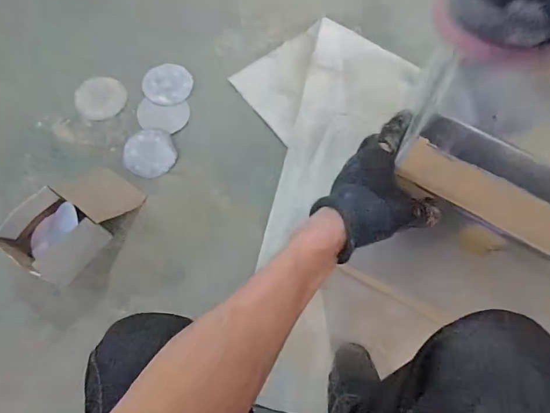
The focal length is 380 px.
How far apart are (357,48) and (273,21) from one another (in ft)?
0.906

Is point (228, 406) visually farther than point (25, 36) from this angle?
No

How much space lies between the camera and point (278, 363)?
71.5 cm

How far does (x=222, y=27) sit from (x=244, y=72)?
16.1 cm

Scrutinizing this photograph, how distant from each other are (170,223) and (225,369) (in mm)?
616

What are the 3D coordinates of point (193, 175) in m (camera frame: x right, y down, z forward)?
(-0.188, -0.072, 0.873)

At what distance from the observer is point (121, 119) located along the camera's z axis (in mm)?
865

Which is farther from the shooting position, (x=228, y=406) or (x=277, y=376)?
(x=277, y=376)

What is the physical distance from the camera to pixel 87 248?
0.721 meters

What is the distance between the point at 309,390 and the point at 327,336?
0.335 ft

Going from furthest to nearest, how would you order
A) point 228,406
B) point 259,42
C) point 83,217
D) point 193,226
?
1. point 259,42
2. point 193,226
3. point 83,217
4. point 228,406

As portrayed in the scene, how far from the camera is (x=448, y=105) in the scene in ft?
1.007

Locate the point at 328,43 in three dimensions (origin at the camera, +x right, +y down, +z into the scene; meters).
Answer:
(0.128, -0.392, 0.917)

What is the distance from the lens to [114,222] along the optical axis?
75.4 centimetres

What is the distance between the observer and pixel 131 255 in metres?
0.781

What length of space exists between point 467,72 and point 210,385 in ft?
1.010

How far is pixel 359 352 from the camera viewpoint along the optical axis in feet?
2.242

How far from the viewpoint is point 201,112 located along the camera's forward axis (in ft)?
2.935

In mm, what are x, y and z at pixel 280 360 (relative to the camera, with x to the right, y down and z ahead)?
(10, 288, 717)

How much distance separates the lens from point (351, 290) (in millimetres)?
767

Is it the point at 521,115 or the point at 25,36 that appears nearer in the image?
the point at 521,115

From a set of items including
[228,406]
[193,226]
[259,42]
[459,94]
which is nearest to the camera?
[228,406]

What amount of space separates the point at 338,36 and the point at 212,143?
1.313ft
